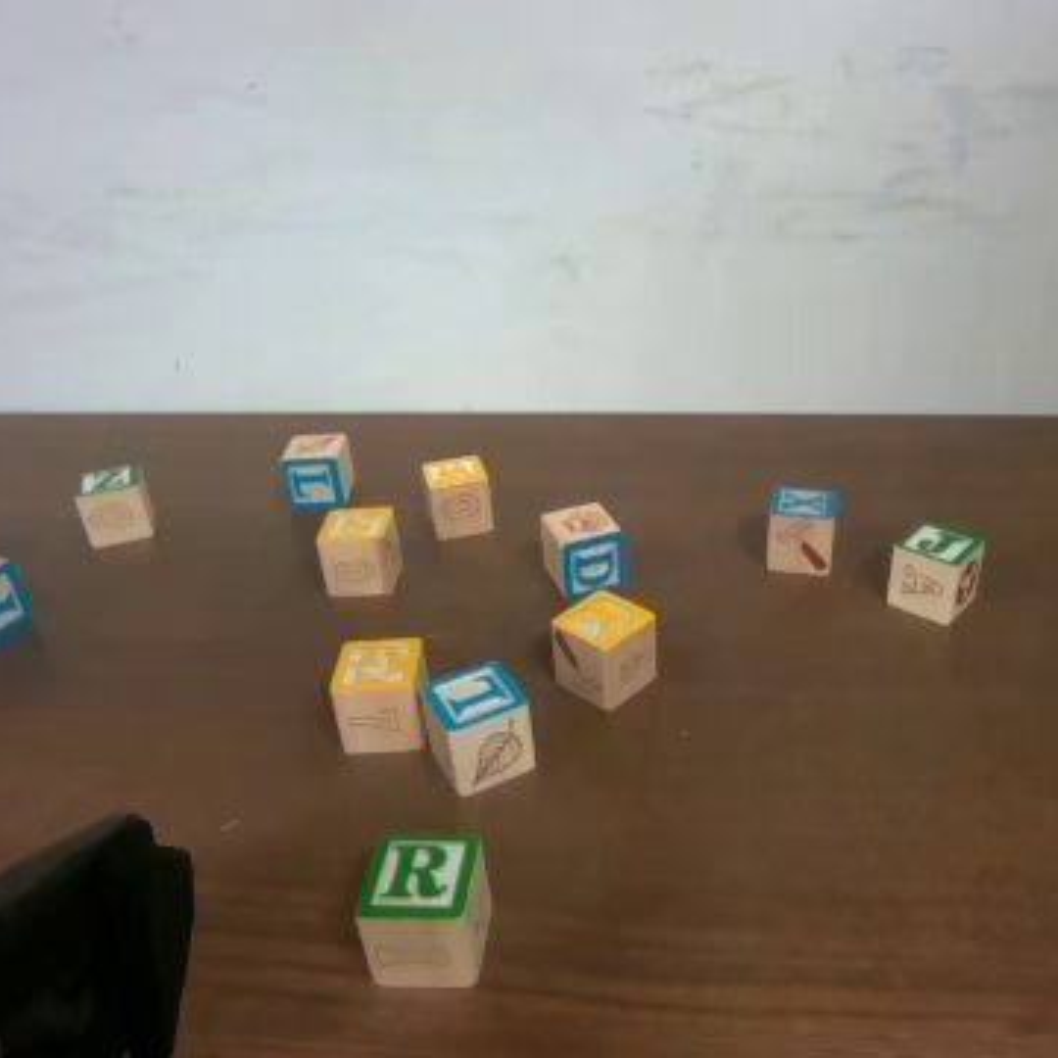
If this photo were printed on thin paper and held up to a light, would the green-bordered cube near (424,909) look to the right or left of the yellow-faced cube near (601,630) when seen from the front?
Left.
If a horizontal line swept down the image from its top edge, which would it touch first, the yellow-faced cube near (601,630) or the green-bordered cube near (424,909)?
The yellow-faced cube.
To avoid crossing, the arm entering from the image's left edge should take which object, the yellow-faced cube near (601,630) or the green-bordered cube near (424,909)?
The green-bordered cube.
